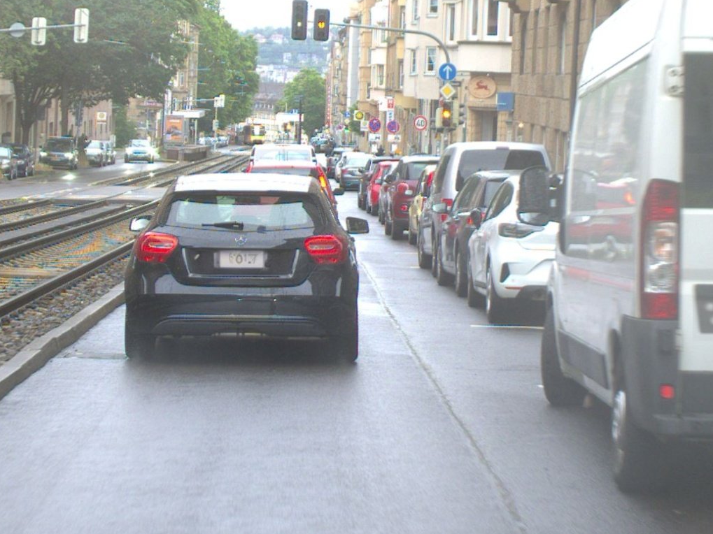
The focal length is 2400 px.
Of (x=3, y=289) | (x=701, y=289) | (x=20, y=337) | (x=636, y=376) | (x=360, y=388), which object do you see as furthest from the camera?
(x=3, y=289)

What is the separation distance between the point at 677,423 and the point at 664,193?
0.98 m

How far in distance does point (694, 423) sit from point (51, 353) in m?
9.71

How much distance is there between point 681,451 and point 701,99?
151 cm

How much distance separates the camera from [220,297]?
56.7 feet

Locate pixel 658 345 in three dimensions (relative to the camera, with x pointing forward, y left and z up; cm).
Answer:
(1043, -130, -34)

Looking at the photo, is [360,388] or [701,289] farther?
[360,388]

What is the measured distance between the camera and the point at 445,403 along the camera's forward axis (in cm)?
1599

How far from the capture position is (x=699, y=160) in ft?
34.1

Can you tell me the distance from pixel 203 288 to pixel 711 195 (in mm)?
7364

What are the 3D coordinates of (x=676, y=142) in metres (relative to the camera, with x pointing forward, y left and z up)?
(10.36, -1.37, 0.53)

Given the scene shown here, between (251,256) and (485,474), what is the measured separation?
5283 mm

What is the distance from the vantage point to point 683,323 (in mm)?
10432

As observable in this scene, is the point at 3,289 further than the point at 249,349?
Yes

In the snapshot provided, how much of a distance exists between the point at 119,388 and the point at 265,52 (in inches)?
103

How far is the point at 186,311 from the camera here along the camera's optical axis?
56.5ft

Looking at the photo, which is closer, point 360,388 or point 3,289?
point 360,388

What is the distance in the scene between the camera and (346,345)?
56.5ft

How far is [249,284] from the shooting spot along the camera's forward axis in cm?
1711

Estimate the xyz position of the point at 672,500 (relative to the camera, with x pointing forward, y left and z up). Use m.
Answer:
(10.94, -1.42, -1.05)

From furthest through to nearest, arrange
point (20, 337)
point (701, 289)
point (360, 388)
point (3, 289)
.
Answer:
point (3, 289) → point (20, 337) → point (360, 388) → point (701, 289)

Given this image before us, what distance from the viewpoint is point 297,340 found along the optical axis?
17.2m

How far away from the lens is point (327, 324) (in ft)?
56.2
